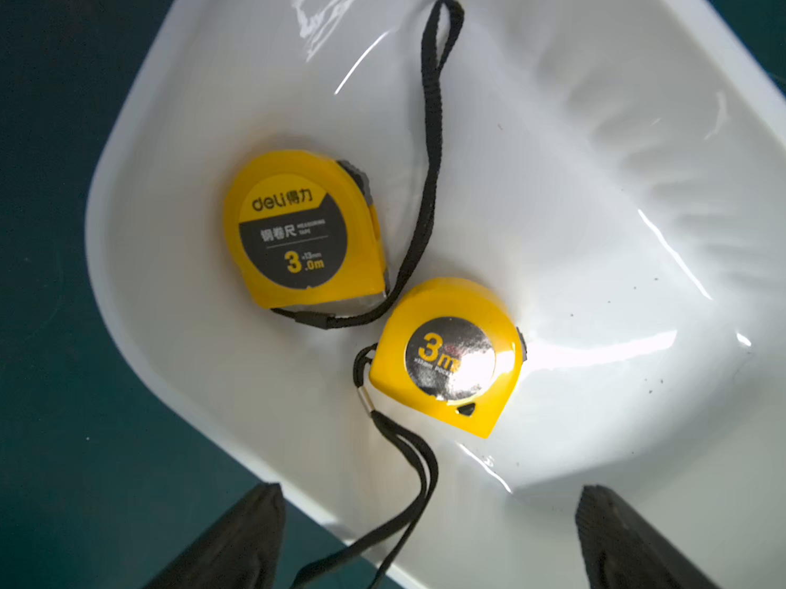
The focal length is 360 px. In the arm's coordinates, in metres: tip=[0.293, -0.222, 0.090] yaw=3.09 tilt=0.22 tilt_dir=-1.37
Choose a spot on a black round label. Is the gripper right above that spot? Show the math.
Black round label: at (449, 350)
Spot straight below the gripper: (439, 404)
Offset right in the image ≈ 0.004 m
Offset up in the image ≈ 0.023 m
Image right, in the arm's axes = (cos(yaw), sin(yaw)) = (cos(3.09), sin(3.09)) = (-0.999, 0.052)
Image up, in the arm's axes = (-sin(yaw), cos(yaw)) = (-0.052, -0.999)
Move = offset right × image right + offset up × image up = 0.004 × (-0.999, 0.052) + 0.023 × (-0.052, -0.999) = (-0.005, -0.023) m
Target = tip + move = (0.293, -0.222) + (-0.005, -0.023) = (0.288, -0.245) m
Distance to move = √((-0.005)² + (-0.023)²) = 0.024 m
Lined up (within 0.02 m)? 0.024 ≥ 0.02, so no
